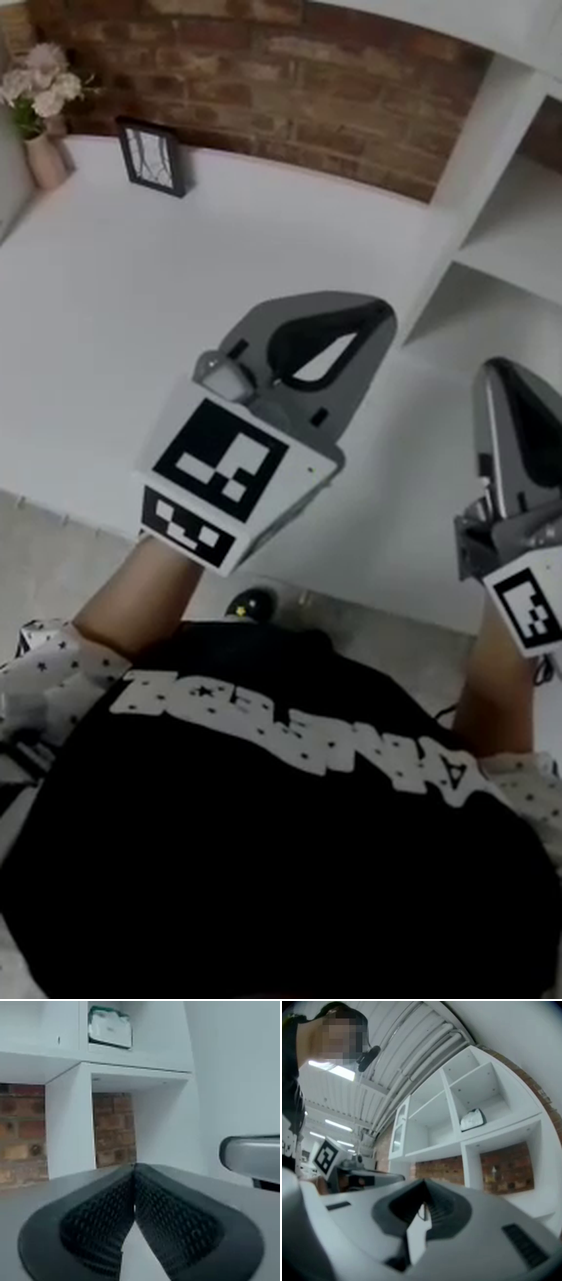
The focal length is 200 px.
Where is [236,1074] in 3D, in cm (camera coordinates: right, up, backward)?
(35.7, 22.2, -66.2)

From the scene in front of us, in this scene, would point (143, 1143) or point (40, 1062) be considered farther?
point (143, 1143)

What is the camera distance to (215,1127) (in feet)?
2.562

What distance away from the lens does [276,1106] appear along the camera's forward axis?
58.8cm

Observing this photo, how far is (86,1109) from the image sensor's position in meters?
0.293

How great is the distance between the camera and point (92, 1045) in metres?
0.281

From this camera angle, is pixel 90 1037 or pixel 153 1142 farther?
pixel 153 1142

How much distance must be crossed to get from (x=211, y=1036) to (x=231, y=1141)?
71.7cm

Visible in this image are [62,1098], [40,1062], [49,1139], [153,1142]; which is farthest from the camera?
[153,1142]

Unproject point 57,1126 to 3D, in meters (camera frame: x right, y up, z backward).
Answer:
(-0.158, 0.022, -0.377)

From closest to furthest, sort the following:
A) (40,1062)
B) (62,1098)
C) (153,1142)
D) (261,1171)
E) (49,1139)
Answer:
1. (261,1171)
2. (40,1062)
3. (62,1098)
4. (49,1139)
5. (153,1142)

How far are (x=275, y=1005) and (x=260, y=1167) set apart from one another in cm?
67.8

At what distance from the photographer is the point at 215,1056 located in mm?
704

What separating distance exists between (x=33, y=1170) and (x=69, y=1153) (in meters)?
0.243

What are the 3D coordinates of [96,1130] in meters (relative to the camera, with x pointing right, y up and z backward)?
(-0.138, 0.030, -0.638)

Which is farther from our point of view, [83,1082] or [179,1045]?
[179,1045]

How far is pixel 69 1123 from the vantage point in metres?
0.330

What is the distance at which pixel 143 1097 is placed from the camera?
57.9cm

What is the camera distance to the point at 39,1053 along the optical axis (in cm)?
23.1

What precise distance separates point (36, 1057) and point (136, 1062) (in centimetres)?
17.3

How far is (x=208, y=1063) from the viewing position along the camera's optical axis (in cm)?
73.3

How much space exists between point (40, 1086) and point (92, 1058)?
0.296m

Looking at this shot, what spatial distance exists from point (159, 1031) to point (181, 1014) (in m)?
0.074
